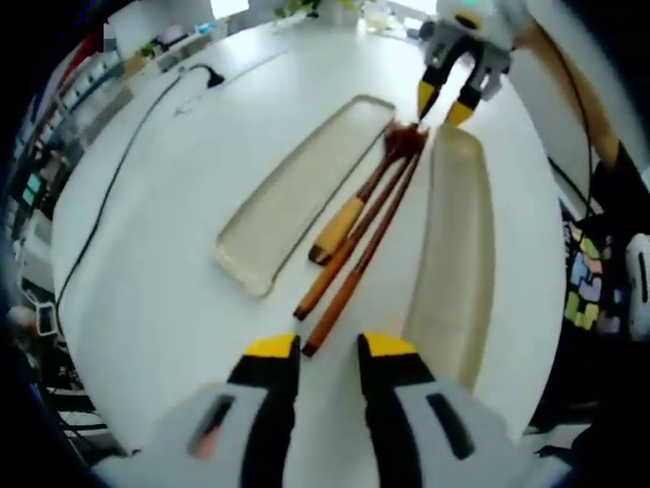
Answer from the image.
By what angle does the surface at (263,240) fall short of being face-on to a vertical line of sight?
roughly 1°
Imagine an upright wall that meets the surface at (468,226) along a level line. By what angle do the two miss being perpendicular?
roughly 1°
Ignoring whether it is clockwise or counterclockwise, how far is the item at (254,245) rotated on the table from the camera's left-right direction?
roughly 59°
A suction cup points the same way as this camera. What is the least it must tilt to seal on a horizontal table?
roughly 22°
